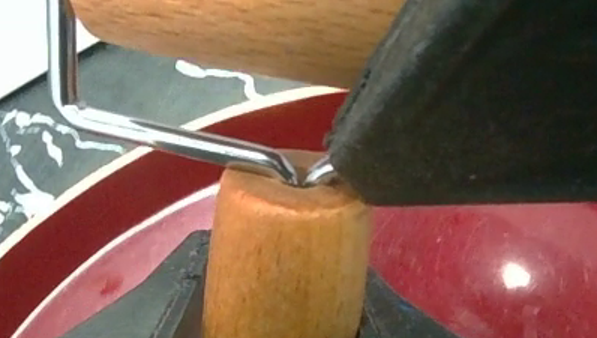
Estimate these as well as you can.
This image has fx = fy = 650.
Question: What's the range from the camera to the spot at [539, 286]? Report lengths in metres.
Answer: Roughly 0.196 metres from the viewpoint.

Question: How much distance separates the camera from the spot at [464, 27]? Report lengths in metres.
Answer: 0.051 metres or so.

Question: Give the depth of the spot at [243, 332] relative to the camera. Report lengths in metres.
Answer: Depth: 0.085 metres.

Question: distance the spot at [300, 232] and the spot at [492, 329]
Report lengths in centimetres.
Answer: 13.0 centimetres or so.

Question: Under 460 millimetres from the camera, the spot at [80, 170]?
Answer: yes

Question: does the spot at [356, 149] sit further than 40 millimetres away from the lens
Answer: yes

